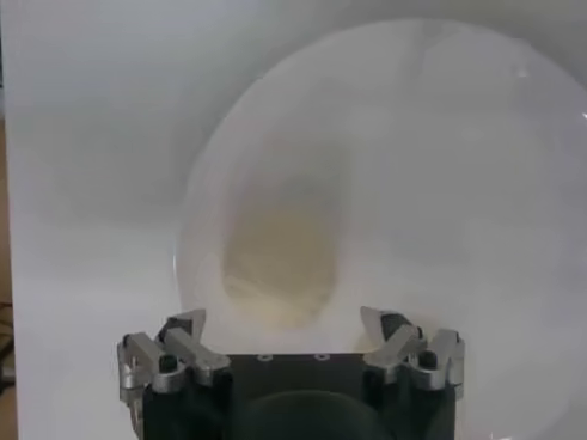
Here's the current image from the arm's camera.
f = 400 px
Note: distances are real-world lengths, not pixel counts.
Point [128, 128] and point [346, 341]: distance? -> 21.8 centimetres
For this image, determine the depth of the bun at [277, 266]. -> 28.2 centimetres
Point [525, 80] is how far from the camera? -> 26.1 centimetres
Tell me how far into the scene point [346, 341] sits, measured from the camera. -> 29.6 centimetres
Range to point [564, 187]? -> 28.3 centimetres
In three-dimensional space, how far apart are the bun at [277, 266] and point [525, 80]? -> 20.1 centimetres
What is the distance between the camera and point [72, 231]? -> 27.0 centimetres
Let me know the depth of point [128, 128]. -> 26.2 centimetres
